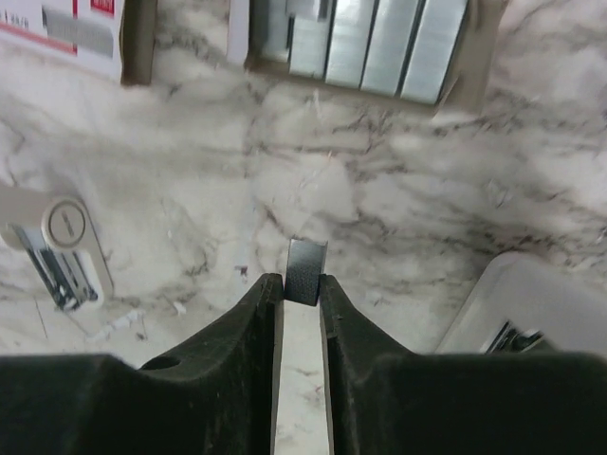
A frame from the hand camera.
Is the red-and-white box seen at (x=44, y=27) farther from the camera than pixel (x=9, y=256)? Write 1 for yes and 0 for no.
0
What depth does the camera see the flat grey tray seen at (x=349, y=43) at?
Approximately 13.2 centimetres.
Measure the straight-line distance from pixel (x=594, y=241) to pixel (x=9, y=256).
Estimated: 28.3 centimetres.
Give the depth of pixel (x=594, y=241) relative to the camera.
Its depth is about 15.1 centimetres.
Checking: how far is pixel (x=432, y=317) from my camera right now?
Pixel (x=432, y=317) sits about 18.2 centimetres away.
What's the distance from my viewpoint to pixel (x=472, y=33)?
About 12.4 centimetres from the camera.
